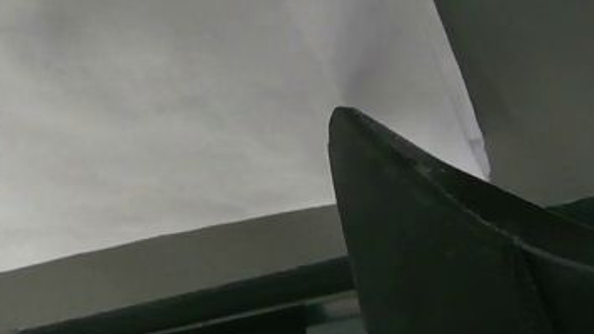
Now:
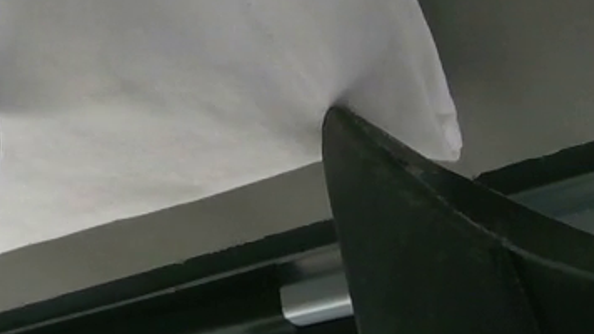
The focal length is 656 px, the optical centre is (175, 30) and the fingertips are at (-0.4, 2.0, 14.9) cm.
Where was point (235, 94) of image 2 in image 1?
[282, 119]
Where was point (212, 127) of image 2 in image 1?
[258, 148]
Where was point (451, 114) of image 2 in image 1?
[479, 140]
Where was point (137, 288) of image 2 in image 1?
[171, 318]
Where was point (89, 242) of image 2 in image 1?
[135, 257]
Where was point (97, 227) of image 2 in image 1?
[144, 241]
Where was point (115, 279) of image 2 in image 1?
[154, 300]
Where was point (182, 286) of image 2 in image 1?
[213, 321]
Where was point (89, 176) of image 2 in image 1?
[143, 186]
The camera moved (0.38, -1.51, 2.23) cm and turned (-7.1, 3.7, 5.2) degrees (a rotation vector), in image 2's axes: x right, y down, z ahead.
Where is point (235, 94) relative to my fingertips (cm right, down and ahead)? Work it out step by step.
In image 1: (282, 119)
Lens distortion: small
Corrected for the turn = (282, 119) rotated by (7.1, -3.7, -5.2) degrees = (242, 29)
Disparity in y = 29 - 94 = -65 px
Pixels from centre = 29 - 30 = -1 px
Depth = (focal length · move down - pixels from centre · move ahead) / disparity = (656 · (-1.51) - (-1) · 2.23) / (-65) = (-990.56 - (-2.23)) / (-65) = -988.33 / (-65) = 15.2 cm
Right of the camera = (x - centre x) · depth / focal length = (235 - 175) · 15.2 / 656 = 1.4 cm
Down from the camera = (y - centre y) · depth / focal length = (94 - 30) · 15.2 / 656 = 1.5 cm
From the fingertips = (right, down, depth) - fingertips = (1.4, 1.5, 15.2) - (-0.4, 2.0, 14.9) = (1.8, -0.5, 0.3) cm
Would closing now pinch that exact spot? maybe
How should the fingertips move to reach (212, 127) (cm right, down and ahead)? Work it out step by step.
In image 1: (258, 148)
Lens distortion: small
Corrected for the turn = (258, 148) rotated by (7.1, -3.7, -5.2) degrees = (221, 59)
Disparity in y = 59 - 127 = -68 px
Pixels from centre = 59 - 30 = 29 px
Depth = (focal length · move down - pixels from centre · move ahead) / disparity = (656 · (-1.51) - 29 · 2.23) / (-68) = (-990.56 - 64.67) / (-68) = -1055.23 / (-68) = 15.5 cm
Right of the camera = (x - centre x) · depth / focal length = (212 - 175) · 15.5 / 656 = 0.9 cm
Down from the camera = (y - centre y) · depth / focal length = (127 - 30) · 15.5 / 656 = 2.3 cm
From the fingertips = (right, down, depth) - fingertips = (0.9, 2.3, 15.5) - (-0.4, 2.0, 14.9) = (1.3, 0.3, 0.6) cm
Would closing now pinch that exact spot? yes
